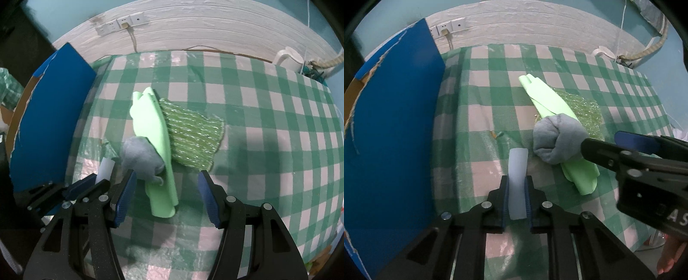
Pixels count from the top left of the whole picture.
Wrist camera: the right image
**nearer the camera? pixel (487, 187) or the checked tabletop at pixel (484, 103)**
Pixel (487, 187).

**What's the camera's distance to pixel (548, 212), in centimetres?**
Approximately 7.3 cm.

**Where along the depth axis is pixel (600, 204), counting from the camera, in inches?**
Approximately 5.5 in.

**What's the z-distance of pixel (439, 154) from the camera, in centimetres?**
Approximately 13.6 cm.

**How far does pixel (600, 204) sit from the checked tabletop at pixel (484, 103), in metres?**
Approximately 0.205 m.

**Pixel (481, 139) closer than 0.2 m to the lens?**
Yep.

